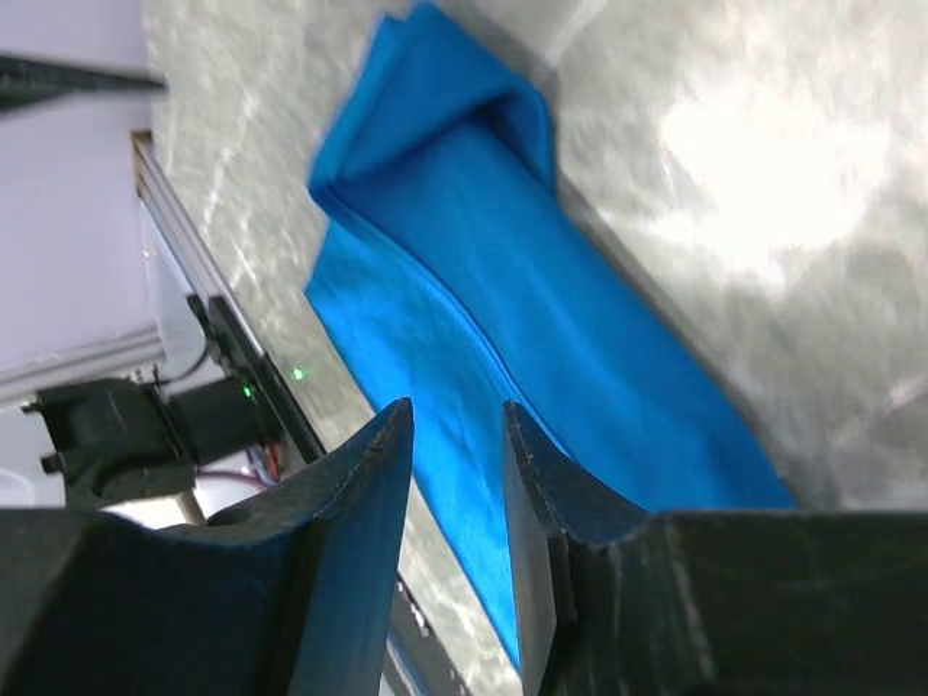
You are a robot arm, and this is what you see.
Q: how far are the fingertips from the blue napkin located at (458,293)? Roughly is fine.
=> Measured at the fingertips, my distance to the blue napkin located at (458,293) is 8 cm.
